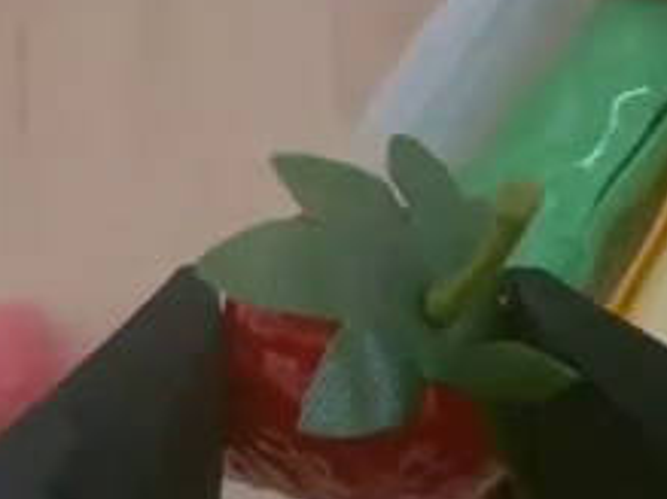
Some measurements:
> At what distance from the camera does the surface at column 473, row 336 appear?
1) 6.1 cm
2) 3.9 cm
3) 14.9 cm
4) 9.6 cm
4) 9.6 cm
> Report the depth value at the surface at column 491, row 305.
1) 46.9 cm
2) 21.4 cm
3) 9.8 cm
3) 9.8 cm
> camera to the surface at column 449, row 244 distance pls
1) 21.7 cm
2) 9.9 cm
2) 9.9 cm
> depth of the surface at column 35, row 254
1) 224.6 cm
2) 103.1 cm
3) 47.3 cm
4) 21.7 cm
4) 21.7 cm
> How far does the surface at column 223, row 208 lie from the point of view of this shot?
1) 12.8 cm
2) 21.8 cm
2) 21.8 cm
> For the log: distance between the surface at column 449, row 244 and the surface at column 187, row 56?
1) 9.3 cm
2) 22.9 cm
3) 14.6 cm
3) 14.6 cm
